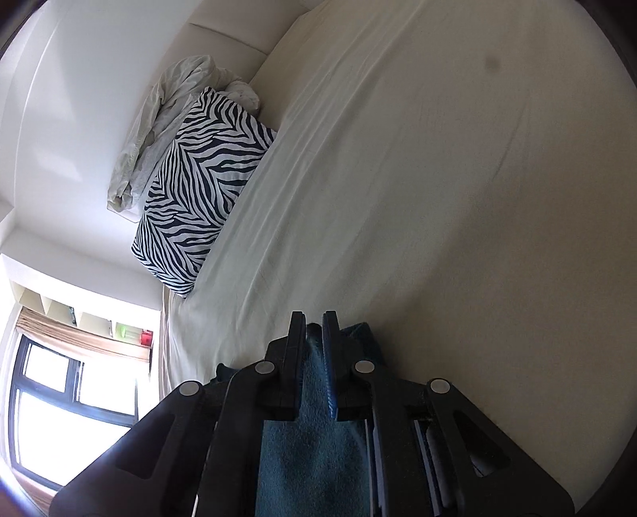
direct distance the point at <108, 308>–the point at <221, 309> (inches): 88.0
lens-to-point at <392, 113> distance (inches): 7.8
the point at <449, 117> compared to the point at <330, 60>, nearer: point at <449, 117>
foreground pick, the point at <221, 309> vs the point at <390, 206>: point at <390, 206>
